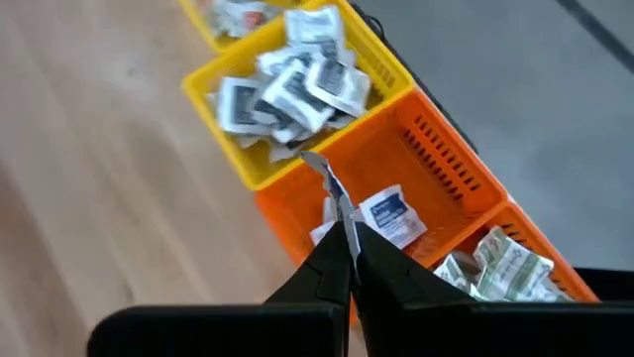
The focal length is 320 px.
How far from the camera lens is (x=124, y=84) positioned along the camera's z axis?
1.040 ft

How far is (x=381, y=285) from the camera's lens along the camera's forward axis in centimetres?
6.8

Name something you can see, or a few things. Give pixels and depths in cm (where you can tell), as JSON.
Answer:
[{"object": "small thin packet", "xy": [328, 186]}, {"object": "orange tray", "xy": [543, 244], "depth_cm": 22.4}, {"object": "yellow tray", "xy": [388, 67], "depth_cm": 26.3}, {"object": "white-and-blue packet", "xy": [387, 214], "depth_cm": 26.8}]

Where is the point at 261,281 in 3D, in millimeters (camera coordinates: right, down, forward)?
(-50, 86, 274)

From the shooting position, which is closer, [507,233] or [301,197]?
[507,233]

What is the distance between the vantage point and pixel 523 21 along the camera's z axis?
1.299 metres

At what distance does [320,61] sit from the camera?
269mm

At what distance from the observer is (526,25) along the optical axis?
4.244 feet

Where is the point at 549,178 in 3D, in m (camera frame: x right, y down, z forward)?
(0.818, -0.005, 1.140)

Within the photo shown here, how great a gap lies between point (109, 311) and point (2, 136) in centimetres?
20.0

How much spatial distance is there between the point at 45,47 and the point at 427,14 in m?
1.318

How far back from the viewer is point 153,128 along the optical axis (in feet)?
1.005

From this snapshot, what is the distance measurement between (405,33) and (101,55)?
1.192 meters

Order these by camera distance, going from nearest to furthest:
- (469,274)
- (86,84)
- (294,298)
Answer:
(294,298) → (469,274) → (86,84)

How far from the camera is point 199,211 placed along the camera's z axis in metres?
0.288

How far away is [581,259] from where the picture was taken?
1.068m

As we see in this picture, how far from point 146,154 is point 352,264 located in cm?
28.1

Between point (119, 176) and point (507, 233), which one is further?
point (119, 176)
